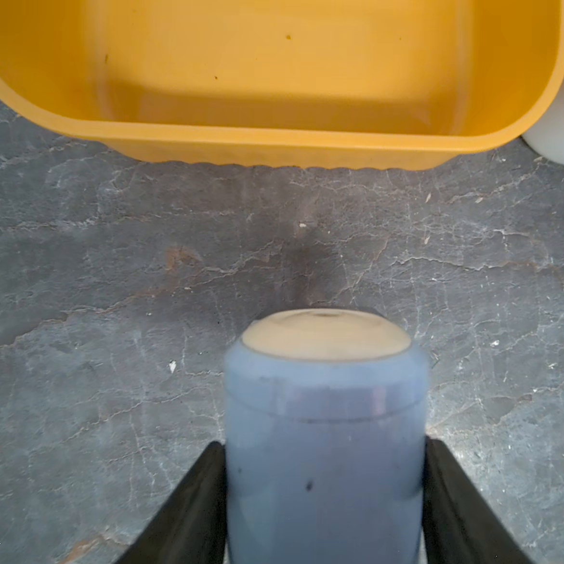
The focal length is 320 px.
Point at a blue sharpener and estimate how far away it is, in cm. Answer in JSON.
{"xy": [323, 400], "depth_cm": 6.9}
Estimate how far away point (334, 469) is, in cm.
6.9
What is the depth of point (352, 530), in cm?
7.0
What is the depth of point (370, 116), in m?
0.194
